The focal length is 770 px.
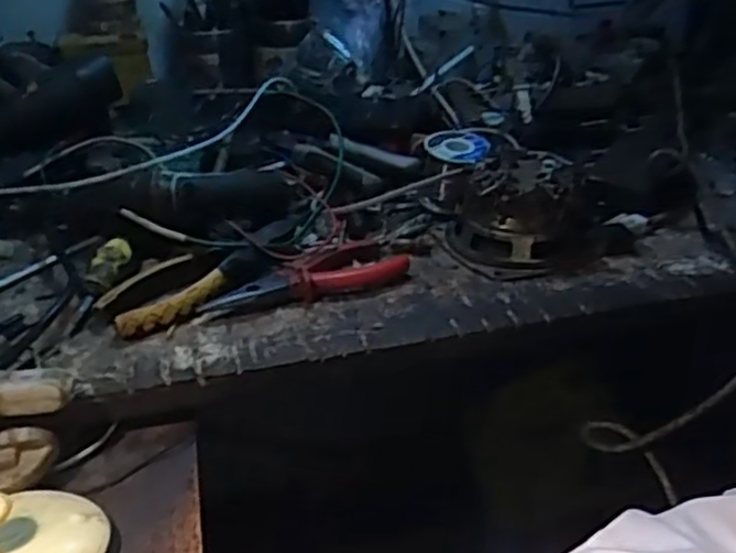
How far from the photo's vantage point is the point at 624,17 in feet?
3.094

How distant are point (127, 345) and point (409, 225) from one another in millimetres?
247

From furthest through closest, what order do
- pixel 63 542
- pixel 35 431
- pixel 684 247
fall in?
pixel 684 247, pixel 35 431, pixel 63 542

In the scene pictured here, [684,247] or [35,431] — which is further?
[684,247]

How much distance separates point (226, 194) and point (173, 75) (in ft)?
1.186

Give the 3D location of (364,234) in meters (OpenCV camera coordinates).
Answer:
(-0.003, -0.033, 0.601)

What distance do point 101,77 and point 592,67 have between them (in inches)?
19.99

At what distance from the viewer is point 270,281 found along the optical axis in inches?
20.53

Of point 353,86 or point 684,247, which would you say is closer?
point 684,247

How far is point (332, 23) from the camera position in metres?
0.858

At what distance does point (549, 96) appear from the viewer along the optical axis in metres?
0.782

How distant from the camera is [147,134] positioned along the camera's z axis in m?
0.791

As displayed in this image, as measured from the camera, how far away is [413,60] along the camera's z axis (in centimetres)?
98.0

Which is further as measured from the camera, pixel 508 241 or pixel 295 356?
pixel 508 241

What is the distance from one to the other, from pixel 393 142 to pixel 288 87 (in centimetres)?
16.3

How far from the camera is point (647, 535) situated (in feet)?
1.191

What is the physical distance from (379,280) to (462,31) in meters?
0.458

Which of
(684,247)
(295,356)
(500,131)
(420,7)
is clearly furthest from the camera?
(420,7)

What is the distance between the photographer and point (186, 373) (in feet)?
1.483

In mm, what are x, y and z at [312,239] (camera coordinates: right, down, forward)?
(-44, -30, 620)

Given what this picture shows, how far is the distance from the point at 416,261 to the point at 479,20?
1.593ft

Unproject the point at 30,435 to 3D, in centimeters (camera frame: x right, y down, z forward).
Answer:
(-17.8, 8.4, 39.7)

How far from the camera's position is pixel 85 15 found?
86.9cm
